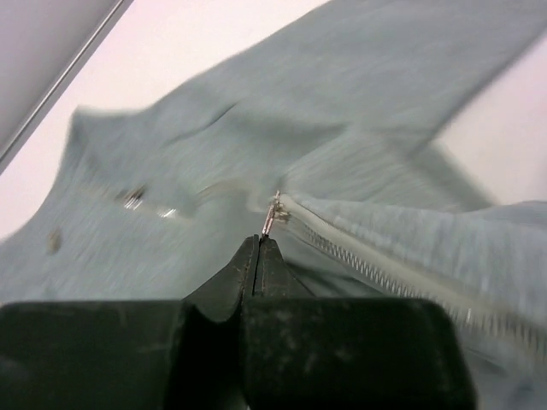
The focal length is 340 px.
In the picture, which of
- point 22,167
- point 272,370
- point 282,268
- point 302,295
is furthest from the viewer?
point 22,167

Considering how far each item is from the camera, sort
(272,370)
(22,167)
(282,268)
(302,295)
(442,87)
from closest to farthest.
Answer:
(272,370) < (302,295) < (282,268) < (442,87) < (22,167)

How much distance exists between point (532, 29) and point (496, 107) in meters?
0.10

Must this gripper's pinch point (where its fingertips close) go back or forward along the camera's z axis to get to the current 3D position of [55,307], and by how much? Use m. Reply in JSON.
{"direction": "back", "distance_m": 0.114}

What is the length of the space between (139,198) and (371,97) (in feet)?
0.93

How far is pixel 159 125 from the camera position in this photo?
0.40 m

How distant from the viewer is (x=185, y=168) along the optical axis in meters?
0.38

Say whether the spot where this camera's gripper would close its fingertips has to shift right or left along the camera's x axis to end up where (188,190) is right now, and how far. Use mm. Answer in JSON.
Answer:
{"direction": "left", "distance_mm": 90}

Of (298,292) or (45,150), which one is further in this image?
(45,150)

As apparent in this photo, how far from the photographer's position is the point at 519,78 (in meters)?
0.35

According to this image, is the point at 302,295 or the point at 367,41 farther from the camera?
the point at 367,41

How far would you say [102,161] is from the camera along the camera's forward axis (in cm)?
41.0

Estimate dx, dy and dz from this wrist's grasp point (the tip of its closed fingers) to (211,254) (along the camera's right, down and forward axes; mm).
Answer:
(-56, 29, 175)

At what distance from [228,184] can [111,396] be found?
0.33 metres

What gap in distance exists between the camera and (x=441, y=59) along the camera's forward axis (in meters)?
0.37

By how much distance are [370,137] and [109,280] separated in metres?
0.31

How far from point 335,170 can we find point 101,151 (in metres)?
0.29

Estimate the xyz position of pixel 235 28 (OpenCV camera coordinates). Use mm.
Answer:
(-57, -244, 459)

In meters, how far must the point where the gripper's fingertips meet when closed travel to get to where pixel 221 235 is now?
0.19

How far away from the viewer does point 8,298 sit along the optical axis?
0.36 metres

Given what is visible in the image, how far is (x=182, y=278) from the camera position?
1.067ft

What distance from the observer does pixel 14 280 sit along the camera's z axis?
36.7cm

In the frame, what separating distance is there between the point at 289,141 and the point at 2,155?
0.42 m

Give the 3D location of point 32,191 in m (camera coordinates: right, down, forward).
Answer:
(-0.319, -0.018, 0.432)

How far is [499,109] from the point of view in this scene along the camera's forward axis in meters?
0.34

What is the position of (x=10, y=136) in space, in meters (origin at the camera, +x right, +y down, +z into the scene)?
(-0.393, -0.102, 0.490)
